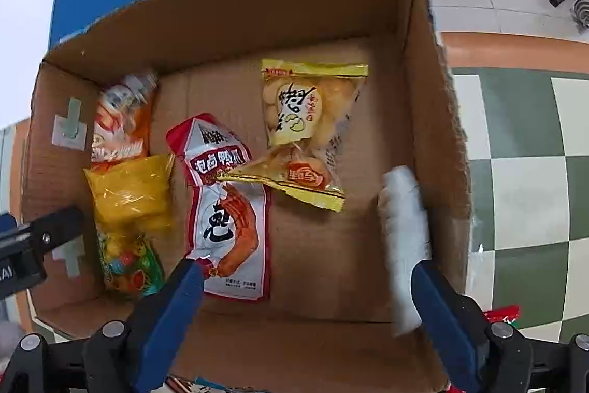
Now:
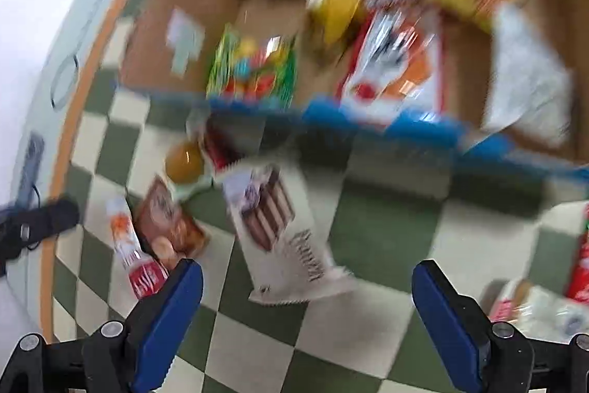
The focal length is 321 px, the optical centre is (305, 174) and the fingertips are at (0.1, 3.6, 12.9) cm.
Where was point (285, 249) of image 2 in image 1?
out of view
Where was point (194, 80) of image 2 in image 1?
[90, 271]
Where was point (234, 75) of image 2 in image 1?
[115, 273]
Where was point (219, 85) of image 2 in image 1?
[108, 279]
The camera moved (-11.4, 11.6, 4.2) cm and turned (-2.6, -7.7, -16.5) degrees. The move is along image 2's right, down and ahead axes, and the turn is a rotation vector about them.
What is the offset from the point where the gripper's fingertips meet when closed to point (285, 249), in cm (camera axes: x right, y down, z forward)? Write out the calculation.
In image 1: out of view, so can't triangulate
Estimated depth ≈ 26.9 cm
Right of the camera = (x - centre x) * depth / focal length = (285 - 305) * 26.9 / 321 = -1.7 cm
Down from the camera = (y - centre y) * depth / focal length = (249 - 174) * 26.9 / 321 = 6.3 cm
Offset = (right, down, depth) - fingertips = (-1.7, 6.3, 26.9) - (0.1, 3.6, 12.9) = (-1.8, 2.7, 14.0) cm
Between the fingers? no
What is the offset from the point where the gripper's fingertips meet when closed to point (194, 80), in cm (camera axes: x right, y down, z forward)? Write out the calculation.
In image 1: (90, 271)
Lens distortion: too large to triangulate
Estimated depth ≈ 28.6 cm
Right of the camera ≈ -10.7 cm
Down from the camera ≈ -9.1 cm
Offset = (right, down, depth) - fingertips = (-10.7, -9.1, 28.6) - (0.1, 3.6, 12.9) = (-10.8, -12.7, 15.7) cm
Between the fingers? no
